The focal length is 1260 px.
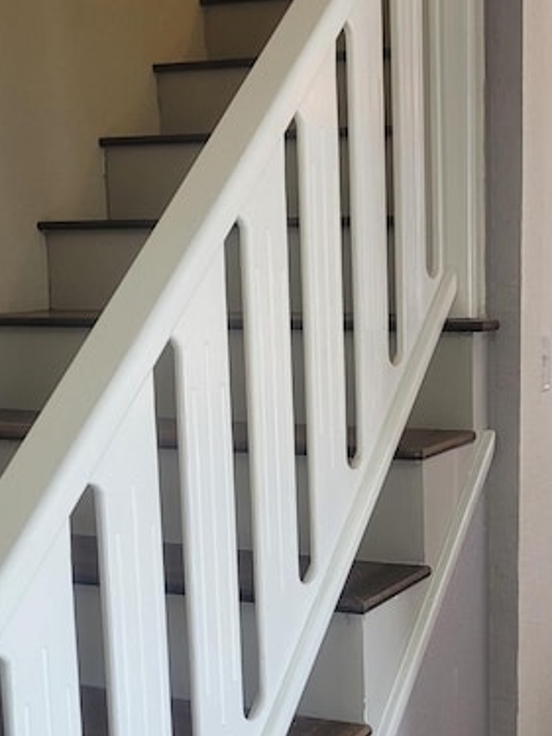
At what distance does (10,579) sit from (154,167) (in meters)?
1.64

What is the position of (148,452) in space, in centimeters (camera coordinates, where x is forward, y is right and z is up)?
(133, -13, -9)

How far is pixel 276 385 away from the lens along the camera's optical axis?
1589 millimetres

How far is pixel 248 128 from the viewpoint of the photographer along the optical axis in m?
1.51

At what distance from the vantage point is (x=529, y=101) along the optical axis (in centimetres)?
222

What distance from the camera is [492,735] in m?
2.30

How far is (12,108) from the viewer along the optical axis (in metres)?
2.49

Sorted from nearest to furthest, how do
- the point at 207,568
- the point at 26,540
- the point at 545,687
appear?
the point at 26,540, the point at 207,568, the point at 545,687

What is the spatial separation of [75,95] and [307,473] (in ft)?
3.85

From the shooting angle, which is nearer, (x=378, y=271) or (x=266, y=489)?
(x=266, y=489)

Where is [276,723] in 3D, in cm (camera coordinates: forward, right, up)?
(158, 0, -45)

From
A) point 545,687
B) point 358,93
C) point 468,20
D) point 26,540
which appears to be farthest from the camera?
point 545,687

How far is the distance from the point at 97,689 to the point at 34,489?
809 millimetres

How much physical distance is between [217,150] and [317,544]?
1.79 feet

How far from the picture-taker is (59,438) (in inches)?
48.6

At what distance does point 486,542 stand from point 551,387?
1.37 ft

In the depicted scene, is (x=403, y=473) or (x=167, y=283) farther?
(x=403, y=473)

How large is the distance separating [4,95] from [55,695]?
153 cm

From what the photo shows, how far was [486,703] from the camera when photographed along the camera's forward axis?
229 cm

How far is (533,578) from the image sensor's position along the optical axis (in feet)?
7.72

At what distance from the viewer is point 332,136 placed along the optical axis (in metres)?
1.72

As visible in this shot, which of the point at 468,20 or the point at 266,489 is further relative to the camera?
the point at 468,20

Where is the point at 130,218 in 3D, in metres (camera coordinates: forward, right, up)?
(2.63, -0.29, 0.30)
